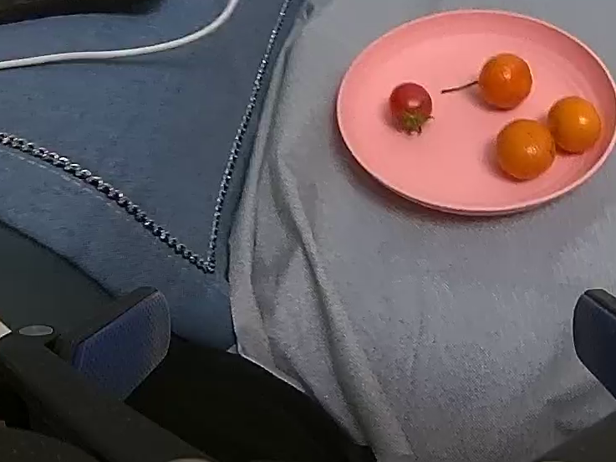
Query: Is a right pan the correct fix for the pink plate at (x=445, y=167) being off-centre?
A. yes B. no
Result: A
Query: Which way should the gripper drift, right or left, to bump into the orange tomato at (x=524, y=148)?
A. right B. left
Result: A
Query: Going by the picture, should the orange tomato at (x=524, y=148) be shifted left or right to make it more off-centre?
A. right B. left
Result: A
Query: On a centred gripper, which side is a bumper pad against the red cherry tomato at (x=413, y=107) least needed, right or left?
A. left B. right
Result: A
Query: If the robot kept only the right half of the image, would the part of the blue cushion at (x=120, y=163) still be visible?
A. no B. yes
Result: A
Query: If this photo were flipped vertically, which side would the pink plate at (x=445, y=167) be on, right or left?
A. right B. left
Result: A
